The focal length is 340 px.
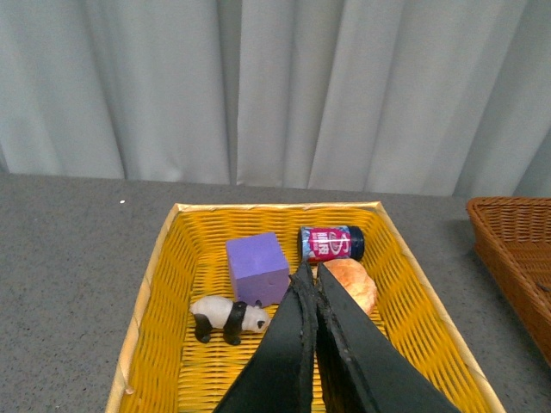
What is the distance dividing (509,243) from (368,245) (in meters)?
0.22

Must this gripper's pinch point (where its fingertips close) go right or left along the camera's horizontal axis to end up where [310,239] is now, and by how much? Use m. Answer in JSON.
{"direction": "right", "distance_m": 0.032}

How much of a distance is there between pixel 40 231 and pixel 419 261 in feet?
1.75

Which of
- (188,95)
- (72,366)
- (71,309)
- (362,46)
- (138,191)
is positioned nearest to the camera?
(72,366)

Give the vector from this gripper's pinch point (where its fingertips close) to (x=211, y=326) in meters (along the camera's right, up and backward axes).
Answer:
(-0.073, -0.095, -0.237)

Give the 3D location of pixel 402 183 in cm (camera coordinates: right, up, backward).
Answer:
(22.4, 5.0, -60.2)

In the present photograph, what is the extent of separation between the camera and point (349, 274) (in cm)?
36.7

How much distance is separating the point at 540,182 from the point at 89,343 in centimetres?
73.0

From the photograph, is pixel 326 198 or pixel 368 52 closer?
pixel 368 52

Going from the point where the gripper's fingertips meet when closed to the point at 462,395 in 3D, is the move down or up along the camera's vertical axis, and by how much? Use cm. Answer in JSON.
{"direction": "down", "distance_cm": 13.1}

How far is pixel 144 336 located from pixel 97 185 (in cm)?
37.1

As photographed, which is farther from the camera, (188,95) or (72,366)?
(188,95)

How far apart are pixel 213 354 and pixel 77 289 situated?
19.0 centimetres

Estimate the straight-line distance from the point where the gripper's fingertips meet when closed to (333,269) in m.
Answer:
0.29

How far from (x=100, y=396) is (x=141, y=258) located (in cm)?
17.6

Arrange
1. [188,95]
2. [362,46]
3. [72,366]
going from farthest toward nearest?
1. [188,95]
2. [362,46]
3. [72,366]

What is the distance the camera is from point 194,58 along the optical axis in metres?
0.47

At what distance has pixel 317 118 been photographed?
1.753 ft

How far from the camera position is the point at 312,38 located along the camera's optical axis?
0.47m

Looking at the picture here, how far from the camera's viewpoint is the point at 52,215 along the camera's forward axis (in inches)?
20.00

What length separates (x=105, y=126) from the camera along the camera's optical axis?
1.777 feet

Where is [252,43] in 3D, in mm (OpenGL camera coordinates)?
(-29, 218, -442)

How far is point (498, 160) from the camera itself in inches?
22.89

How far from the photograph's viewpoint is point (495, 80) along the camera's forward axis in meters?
0.52

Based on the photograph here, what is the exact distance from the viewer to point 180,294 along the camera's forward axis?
0.38 metres

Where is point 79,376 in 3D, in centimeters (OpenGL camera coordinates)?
(-18.4, -15.5, -32.1)

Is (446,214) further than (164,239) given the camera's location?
Yes
